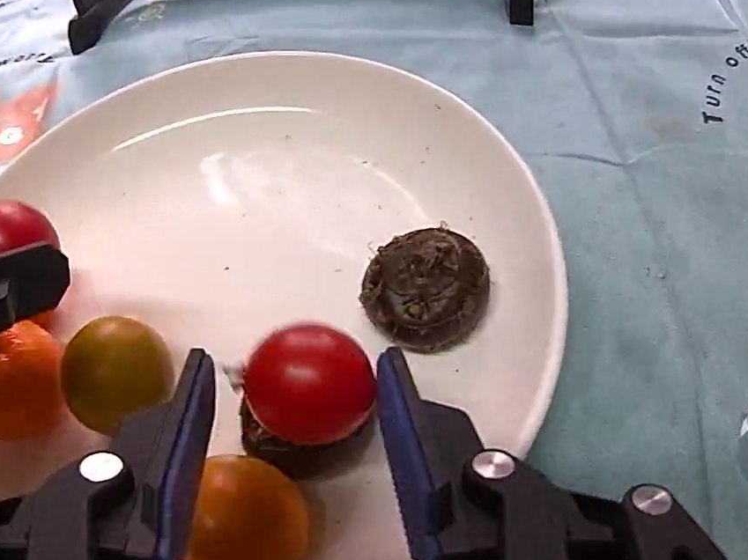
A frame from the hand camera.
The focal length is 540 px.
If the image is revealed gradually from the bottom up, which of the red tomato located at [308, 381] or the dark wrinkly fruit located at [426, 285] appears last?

the dark wrinkly fruit

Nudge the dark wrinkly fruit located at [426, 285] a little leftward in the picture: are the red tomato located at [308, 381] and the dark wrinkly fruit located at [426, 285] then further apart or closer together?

closer together

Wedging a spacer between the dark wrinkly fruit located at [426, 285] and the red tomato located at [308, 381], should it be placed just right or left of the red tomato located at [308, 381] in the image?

right

